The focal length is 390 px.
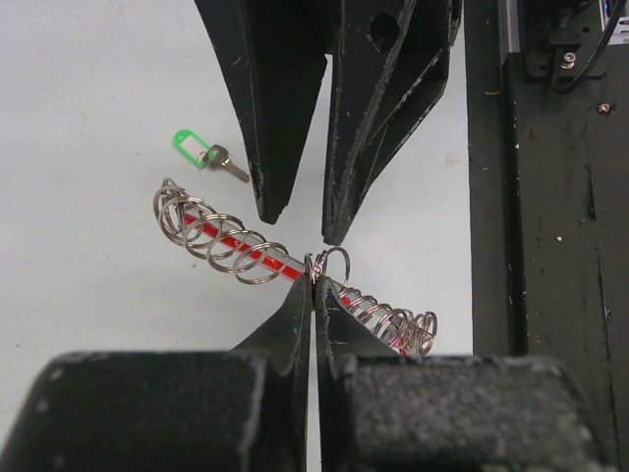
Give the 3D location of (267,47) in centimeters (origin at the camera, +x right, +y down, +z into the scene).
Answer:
(-1.6, -6.2, 12.3)

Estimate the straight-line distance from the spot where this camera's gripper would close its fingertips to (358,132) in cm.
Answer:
6.1

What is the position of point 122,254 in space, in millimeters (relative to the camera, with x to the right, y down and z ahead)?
(-186, 14, 363)

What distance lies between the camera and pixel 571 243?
12.69 inches

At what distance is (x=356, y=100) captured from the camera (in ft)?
0.367

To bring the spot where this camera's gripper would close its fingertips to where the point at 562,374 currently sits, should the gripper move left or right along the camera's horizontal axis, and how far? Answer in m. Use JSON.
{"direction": "right", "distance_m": 0.023}

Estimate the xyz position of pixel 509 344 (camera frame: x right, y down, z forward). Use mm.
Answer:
(158, 87, 315)

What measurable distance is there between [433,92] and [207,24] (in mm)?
86

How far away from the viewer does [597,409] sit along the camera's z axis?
0.291 meters

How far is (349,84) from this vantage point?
0.110m

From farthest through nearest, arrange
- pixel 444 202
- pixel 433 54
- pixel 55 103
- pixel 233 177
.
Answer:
pixel 55 103, pixel 233 177, pixel 444 202, pixel 433 54

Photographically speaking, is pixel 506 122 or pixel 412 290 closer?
pixel 412 290

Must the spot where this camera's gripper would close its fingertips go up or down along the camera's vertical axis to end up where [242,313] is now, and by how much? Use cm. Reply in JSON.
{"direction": "down", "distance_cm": 4.8}

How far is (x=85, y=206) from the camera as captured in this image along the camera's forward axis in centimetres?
37.9

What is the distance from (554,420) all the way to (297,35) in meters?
0.141

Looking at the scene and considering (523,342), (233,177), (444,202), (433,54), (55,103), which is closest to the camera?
(433,54)

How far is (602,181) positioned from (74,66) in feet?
1.781

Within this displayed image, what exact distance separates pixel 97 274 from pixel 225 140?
17.7 centimetres

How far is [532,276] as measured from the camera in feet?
1.052

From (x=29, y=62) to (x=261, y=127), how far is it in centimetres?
45.1

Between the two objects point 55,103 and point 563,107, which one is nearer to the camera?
point 563,107

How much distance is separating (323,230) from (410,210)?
216 mm

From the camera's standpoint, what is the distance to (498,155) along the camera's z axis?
36.1 cm

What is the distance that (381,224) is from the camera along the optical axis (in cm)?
34.5

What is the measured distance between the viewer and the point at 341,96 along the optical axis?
11.3 centimetres

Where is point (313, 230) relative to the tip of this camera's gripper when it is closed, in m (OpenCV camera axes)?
(-0.003, -0.025, 0.201)

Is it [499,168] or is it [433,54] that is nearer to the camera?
[433,54]
